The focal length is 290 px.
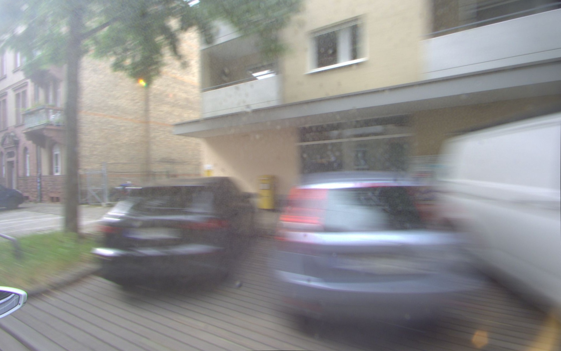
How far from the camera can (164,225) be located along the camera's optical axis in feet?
10.8

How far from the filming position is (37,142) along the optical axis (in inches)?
695

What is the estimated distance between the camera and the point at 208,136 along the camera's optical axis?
12.2 meters

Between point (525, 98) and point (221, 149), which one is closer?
point (525, 98)

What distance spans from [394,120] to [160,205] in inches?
312

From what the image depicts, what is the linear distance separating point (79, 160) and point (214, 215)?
5006 millimetres

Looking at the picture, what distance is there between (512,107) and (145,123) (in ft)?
65.0

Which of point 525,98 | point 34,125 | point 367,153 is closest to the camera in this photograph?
point 525,98

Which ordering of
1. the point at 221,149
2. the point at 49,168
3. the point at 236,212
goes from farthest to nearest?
the point at 49,168 > the point at 221,149 > the point at 236,212

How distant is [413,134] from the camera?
8.26m

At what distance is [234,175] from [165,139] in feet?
36.9

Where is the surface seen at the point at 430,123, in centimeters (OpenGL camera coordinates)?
(419, 153, -802)

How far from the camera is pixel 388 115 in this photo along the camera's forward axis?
8.59 m

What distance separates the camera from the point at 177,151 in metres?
21.5

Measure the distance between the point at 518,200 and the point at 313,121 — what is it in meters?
6.84

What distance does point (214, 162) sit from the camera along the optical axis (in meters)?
12.4

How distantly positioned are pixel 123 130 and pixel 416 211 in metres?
19.8

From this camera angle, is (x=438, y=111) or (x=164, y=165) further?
(x=164, y=165)

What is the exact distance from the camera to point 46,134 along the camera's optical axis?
1596 centimetres

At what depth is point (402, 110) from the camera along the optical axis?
7939 millimetres

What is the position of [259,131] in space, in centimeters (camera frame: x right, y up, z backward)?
(-83, 183, -1101)

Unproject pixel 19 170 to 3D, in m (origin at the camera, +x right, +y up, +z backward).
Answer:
(-18.18, 0.67, -19.91)

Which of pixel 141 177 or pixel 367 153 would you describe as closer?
pixel 367 153
